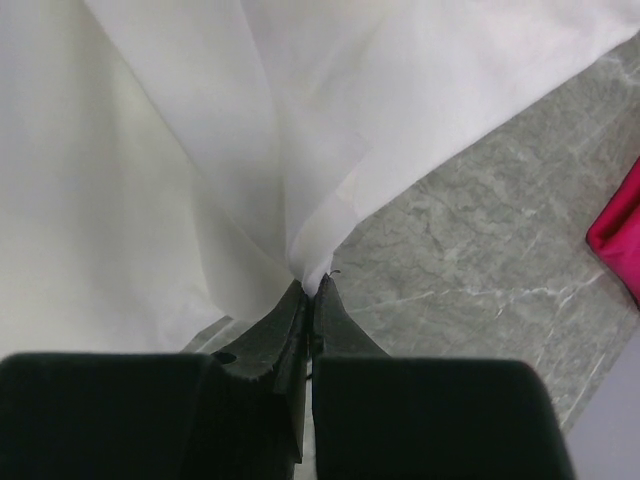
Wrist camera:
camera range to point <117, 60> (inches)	5
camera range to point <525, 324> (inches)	13
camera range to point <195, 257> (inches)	7
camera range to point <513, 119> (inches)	10
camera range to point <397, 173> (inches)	9
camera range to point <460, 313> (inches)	12
